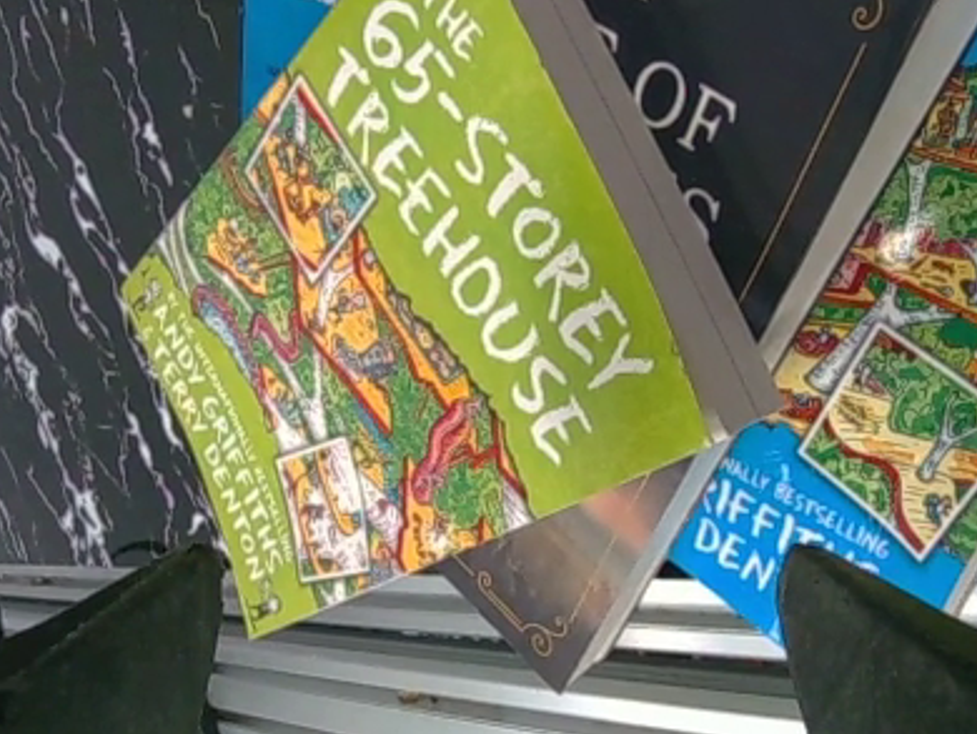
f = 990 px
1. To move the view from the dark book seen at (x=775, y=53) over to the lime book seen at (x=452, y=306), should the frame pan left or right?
left
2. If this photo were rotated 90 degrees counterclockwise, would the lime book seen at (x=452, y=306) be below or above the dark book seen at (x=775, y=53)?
below
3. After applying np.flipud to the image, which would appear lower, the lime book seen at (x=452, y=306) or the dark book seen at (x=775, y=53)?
the dark book
